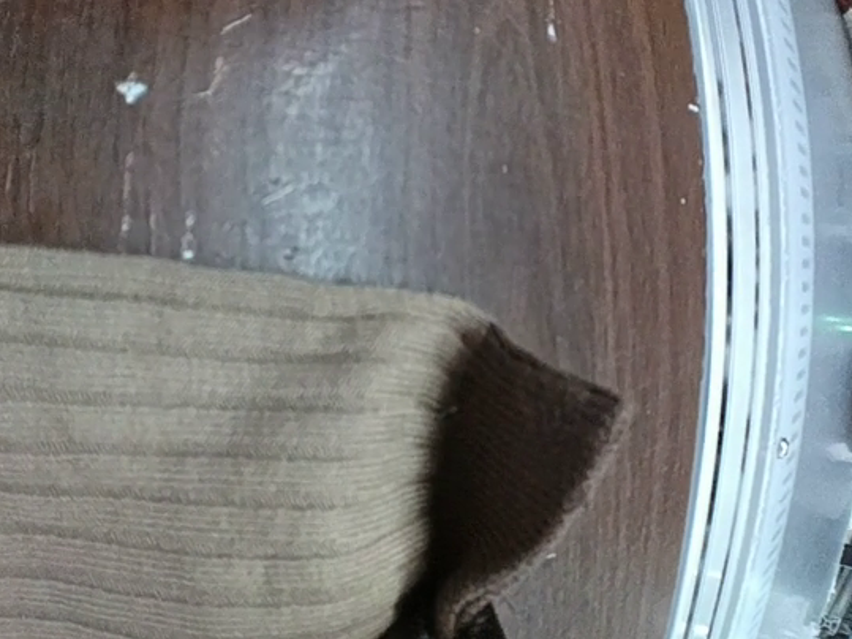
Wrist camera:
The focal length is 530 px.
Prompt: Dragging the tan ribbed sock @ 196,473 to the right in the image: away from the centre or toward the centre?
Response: Toward the centre.

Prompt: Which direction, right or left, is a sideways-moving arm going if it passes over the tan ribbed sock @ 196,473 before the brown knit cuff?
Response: Right.

